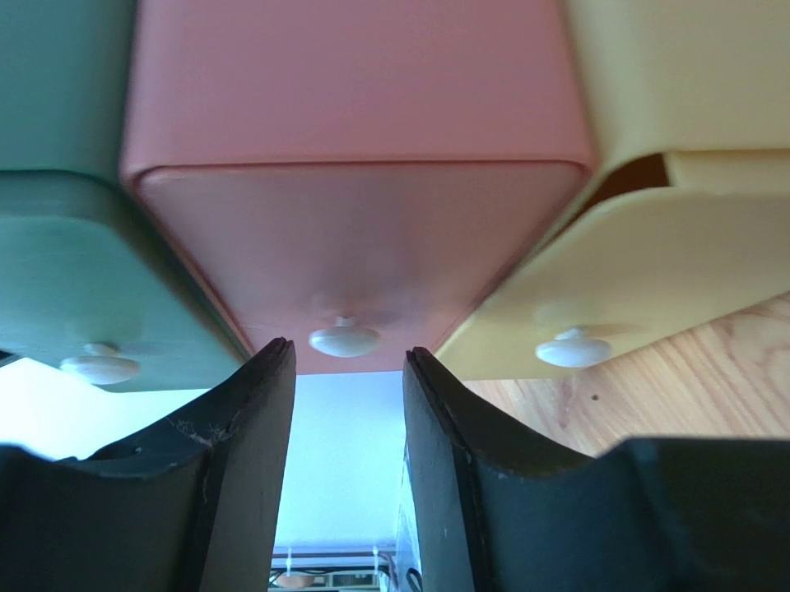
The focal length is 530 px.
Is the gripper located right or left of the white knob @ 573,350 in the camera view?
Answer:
Left
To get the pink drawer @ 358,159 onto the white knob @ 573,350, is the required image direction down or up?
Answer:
Down
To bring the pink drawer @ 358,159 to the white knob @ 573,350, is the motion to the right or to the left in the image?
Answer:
Right
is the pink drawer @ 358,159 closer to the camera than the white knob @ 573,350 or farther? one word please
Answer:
Closer
